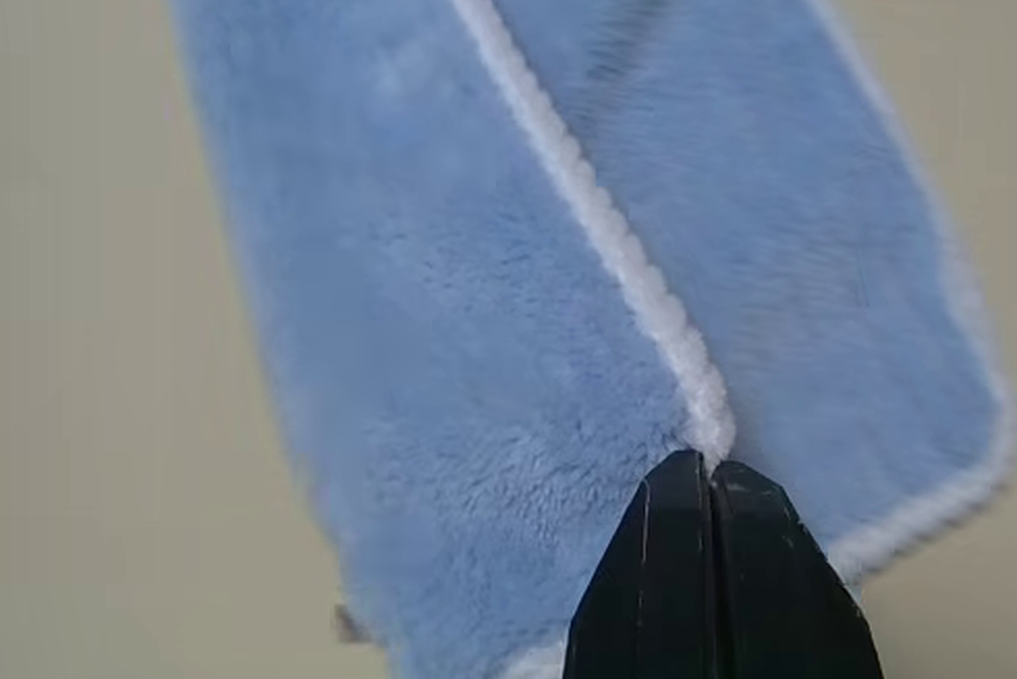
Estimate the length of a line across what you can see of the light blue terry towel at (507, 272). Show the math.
Actual span ≈ 15.1 cm
Edges: (268, 364), (893, 126)
Span in pixels = √((893 − 268)² + (364 − 126)²) = 669 px
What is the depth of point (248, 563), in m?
0.16
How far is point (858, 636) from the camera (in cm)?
8.5
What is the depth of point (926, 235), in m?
0.19
